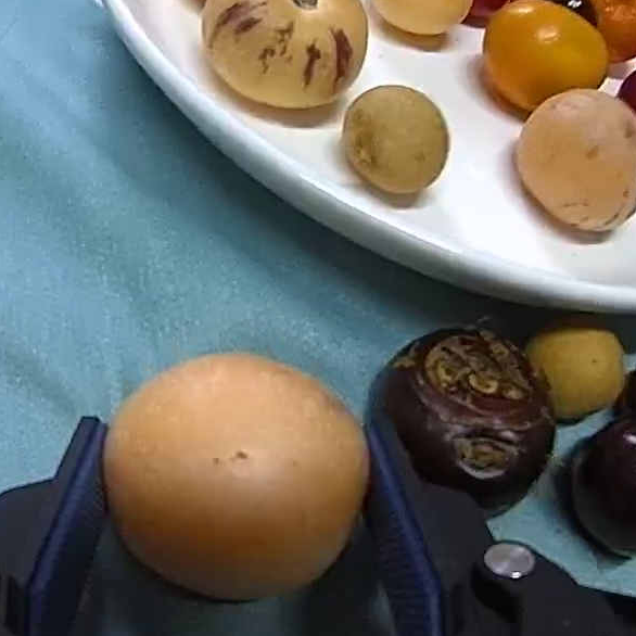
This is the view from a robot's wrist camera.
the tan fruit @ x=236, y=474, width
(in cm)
I'd put it at 4 cm.
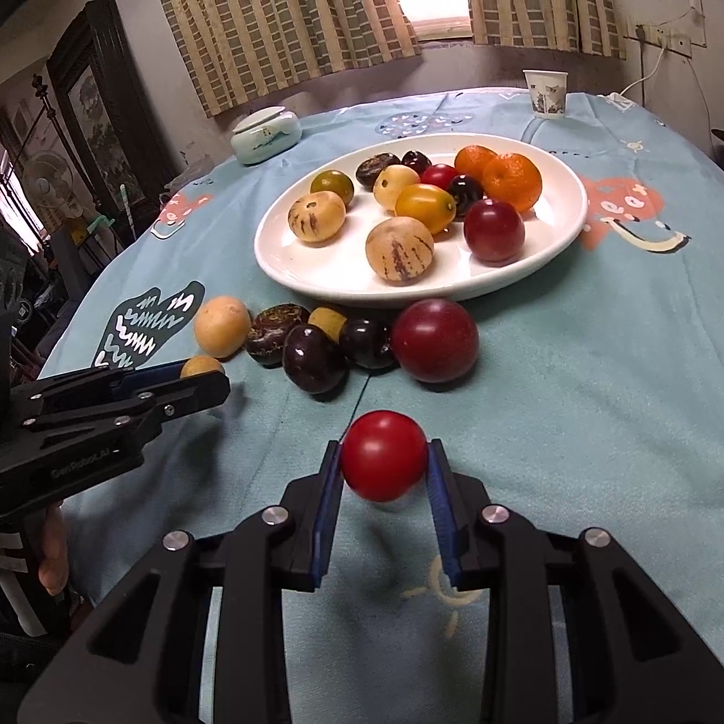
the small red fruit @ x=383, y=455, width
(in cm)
I'd put it at 3 cm.
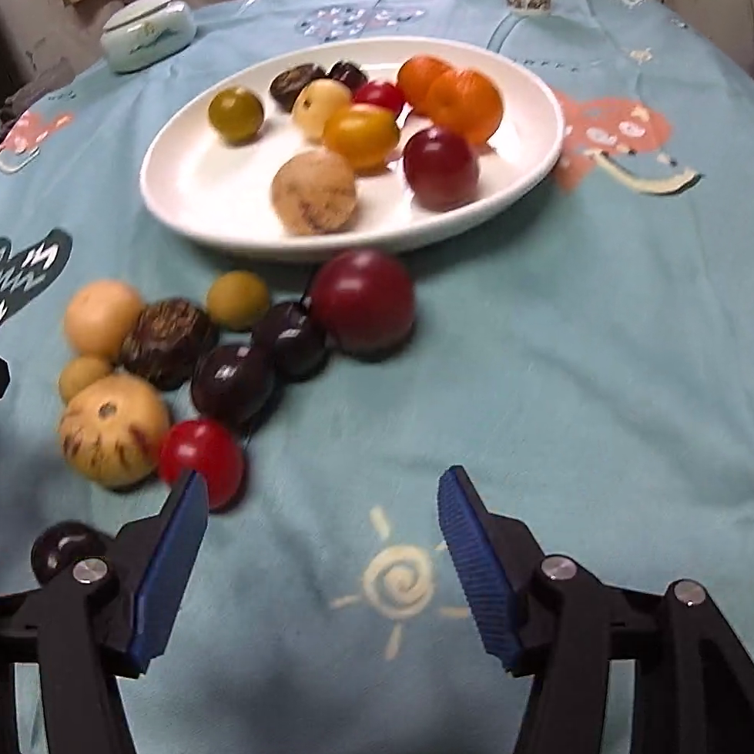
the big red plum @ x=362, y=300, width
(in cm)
I'd put it at 4 cm.
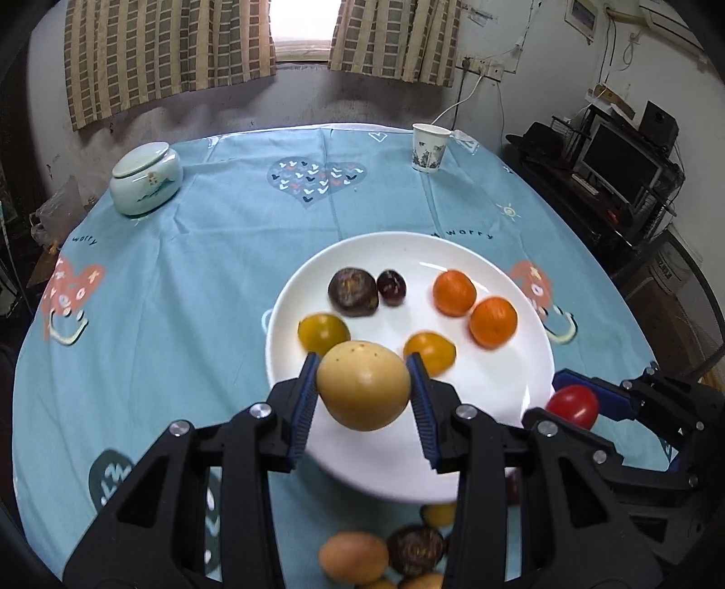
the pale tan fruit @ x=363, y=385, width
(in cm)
I'd put it at 4 cm.
